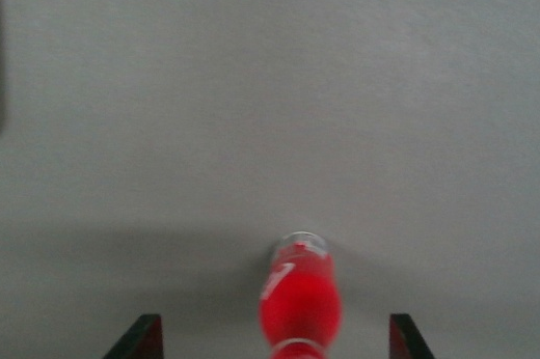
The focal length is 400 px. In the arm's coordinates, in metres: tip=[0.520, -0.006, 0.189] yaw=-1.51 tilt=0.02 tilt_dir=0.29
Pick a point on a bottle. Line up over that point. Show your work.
Bottle: pixel (299, 299)
Going straight down, the gripper lands at: (287, 220)
Offset right in the picture ≈ 0.010 m
Offset up in the picture ≈ -0.020 m
Picture right, in the arm's axes = (cos(yaw), sin(yaw)) = (cos(-1.51), sin(-1.51)) = (0.061, -0.998)
Picture up, in the arm's axes = (-sin(yaw), cos(yaw)) = (0.998, 0.061)
Move = offset right × picture right + offset up × picture up = 0.010 × (0.061, -0.998) + (-0.020) × (0.998, 0.061) = (-0.019, -0.011) m
Target = tip + move = (0.520, -0.006) + (-0.019, -0.011) = (0.501, -0.017) m
Distance to move = √((-0.019)² + (-0.011)²) = 0.022 m
Lined up before the move (within 0.02 m)? 0.022 ≥ 0.02, so no
